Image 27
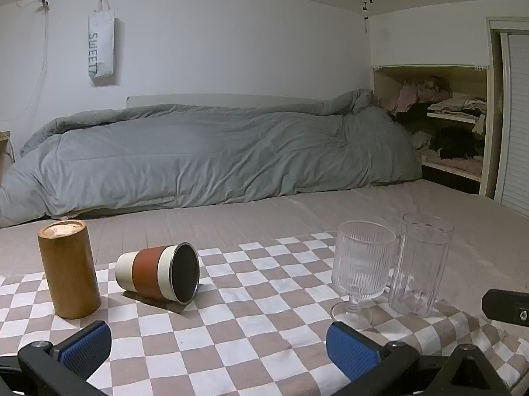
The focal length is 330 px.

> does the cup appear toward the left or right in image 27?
Left.
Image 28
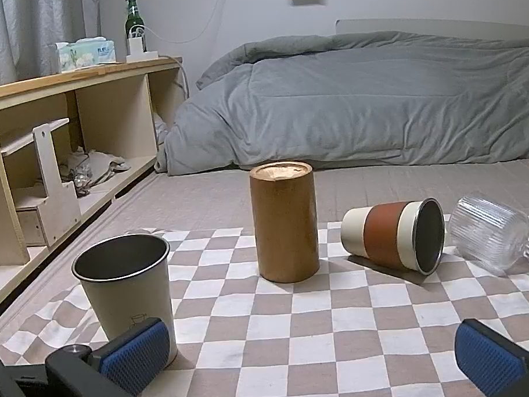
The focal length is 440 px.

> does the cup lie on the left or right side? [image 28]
Right.
